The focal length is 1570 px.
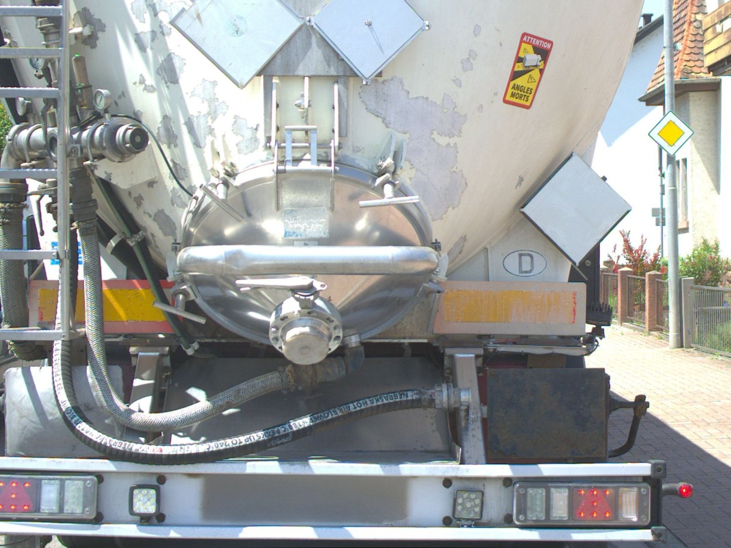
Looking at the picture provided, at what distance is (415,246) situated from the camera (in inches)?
201

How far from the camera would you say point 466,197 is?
527cm

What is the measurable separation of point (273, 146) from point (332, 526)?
124cm

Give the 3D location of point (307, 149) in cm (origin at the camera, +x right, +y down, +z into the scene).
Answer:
(-19, -40, 505)

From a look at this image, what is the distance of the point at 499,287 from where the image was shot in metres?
5.81

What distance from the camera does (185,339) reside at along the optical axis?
5560 millimetres

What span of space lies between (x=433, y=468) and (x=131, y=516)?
1039 millimetres

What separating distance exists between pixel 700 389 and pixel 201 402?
9625 mm

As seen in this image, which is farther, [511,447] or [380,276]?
[511,447]

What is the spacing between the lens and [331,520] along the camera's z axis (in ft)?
16.7

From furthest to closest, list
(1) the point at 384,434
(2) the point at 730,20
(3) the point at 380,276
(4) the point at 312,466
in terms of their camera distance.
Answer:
(2) the point at 730,20, (1) the point at 384,434, (4) the point at 312,466, (3) the point at 380,276

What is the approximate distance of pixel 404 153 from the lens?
506 centimetres

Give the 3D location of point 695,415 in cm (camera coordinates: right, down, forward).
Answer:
(266, 114, 1265)

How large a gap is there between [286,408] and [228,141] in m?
1.00

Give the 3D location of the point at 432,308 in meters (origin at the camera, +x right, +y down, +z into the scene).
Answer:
(0.23, 0.12, 5.46)

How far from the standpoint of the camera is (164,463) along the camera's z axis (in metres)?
5.00

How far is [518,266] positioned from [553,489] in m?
1.09

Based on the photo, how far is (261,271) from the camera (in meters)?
4.75

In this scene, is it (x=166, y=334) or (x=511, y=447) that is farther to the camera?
(x=166, y=334)

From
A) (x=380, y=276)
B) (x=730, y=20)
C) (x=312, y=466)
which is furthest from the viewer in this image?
(x=730, y=20)

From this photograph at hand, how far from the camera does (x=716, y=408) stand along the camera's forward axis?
13038mm

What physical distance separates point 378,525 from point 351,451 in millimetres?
388

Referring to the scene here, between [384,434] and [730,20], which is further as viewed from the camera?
[730,20]
